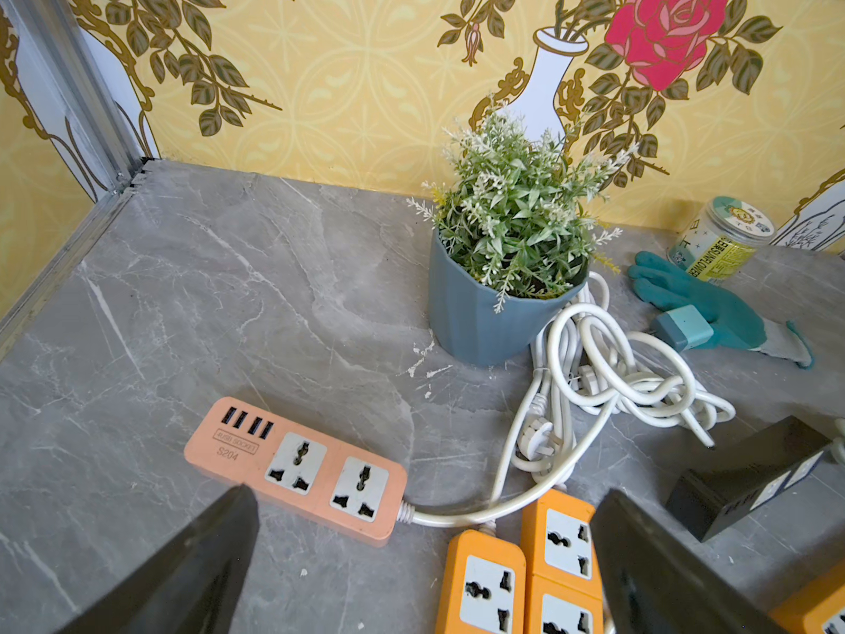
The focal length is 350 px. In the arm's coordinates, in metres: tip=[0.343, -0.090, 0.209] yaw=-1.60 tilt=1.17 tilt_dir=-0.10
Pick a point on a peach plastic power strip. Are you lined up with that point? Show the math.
Peach plastic power strip: pixel (293, 475)
Going straight down, the gripper lands at: (372, 579)
Offset right in the image ≈ -0.063 m
Offset up in the image ≈ 0.054 m
Image right, in the arm's axes = (cos(yaw), sin(yaw)) = (cos(-1.60), sin(-1.60)) = (-0.029, -1.000)
Image up, in the arm's axes = (-sin(yaw), cos(yaw)) = (1.000, -0.029)
Move = offset right * image right + offset up * image up = -0.063 * (-0.029, -1.000) + 0.054 * (1.000, -0.029) = (0.056, 0.061) m
Target = tip + move = (0.343, -0.090) + (0.056, 0.061) = (0.399, -0.029) m
Distance to move = sqrt(0.056^2 + 0.061^2) = 0.083 m
Lined up (within 0.02 m)? 0.083 >= 0.02, so no
